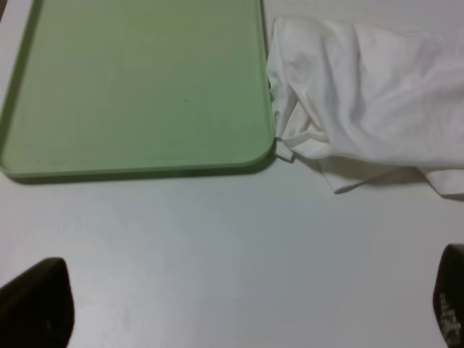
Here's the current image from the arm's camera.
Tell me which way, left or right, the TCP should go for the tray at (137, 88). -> Left
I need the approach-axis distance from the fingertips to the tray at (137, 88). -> Approx. 31.0 centimetres
